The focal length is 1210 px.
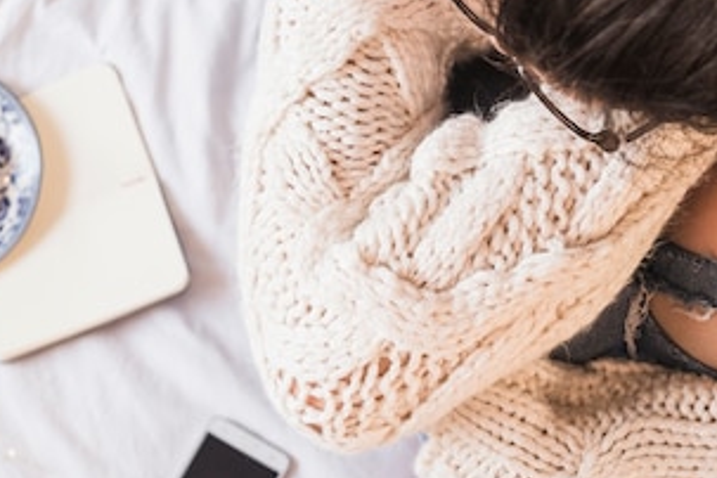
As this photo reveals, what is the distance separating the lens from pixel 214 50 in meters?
0.98

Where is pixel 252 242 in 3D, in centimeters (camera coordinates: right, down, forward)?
(-6, 0, 65)

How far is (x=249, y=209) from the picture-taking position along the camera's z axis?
0.65 metres

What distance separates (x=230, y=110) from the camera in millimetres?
976

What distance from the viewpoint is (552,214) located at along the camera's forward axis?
1.87ft

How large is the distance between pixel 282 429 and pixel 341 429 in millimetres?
304

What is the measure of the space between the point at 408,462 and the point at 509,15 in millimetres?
518

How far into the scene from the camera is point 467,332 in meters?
0.58

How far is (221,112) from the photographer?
3.19 feet

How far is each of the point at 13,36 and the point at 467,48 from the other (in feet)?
1.61

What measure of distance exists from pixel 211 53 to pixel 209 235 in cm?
15

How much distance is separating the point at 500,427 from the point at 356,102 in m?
0.20

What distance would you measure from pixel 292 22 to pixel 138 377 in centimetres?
39

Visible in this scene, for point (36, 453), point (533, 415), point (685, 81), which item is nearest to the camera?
point (685, 81)

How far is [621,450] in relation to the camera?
69 cm

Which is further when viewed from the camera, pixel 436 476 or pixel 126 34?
pixel 126 34

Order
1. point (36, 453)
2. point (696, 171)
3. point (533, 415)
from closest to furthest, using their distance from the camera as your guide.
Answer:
1. point (696, 171)
2. point (533, 415)
3. point (36, 453)

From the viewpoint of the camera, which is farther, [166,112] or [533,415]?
[166,112]

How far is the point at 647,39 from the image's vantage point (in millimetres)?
426

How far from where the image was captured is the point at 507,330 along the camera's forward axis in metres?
0.59

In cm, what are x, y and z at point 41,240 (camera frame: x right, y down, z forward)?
(-25, 0, 96)

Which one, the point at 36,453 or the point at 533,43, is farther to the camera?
the point at 36,453

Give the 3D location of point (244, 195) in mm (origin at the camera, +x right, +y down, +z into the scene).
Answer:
(-62, -24, 661)
